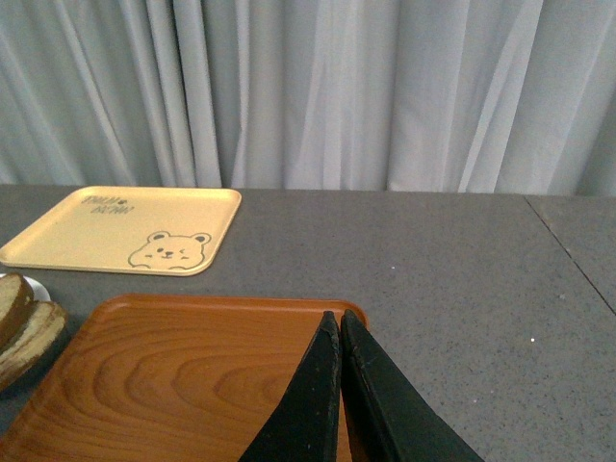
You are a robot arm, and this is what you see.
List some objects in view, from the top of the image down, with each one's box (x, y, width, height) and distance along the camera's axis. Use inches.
- white curtain: [0, 0, 616, 195]; 22.0 in
- bread slice: [0, 273, 34, 76]; 13.9 in
- white plate: [0, 273, 51, 28]; 17.0 in
- brown wooden tray: [0, 295, 367, 167]; 14.5 in
- bread slice: [0, 301, 67, 90]; 13.9 in

